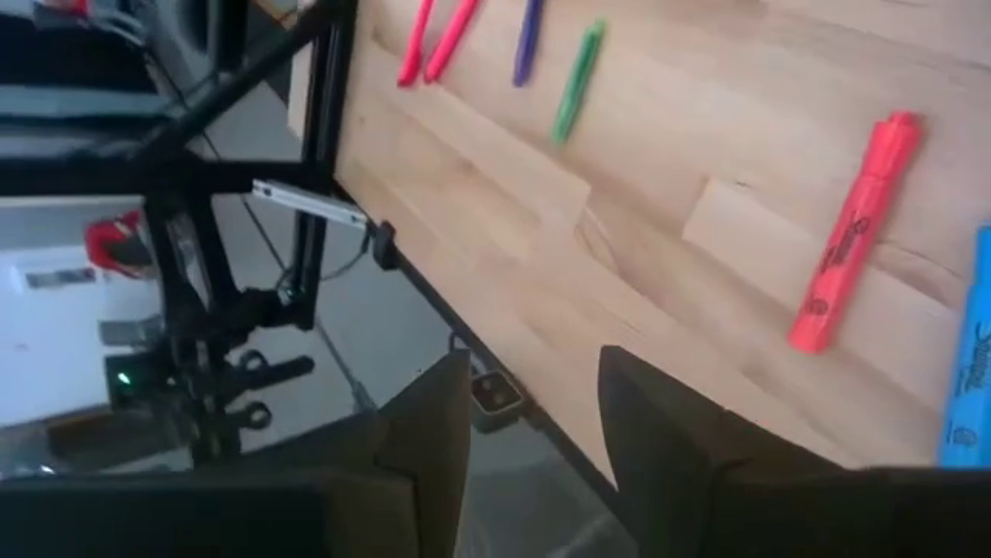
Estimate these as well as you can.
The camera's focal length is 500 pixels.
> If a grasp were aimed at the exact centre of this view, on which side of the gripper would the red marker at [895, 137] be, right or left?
right
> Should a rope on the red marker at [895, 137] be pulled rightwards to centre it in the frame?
no
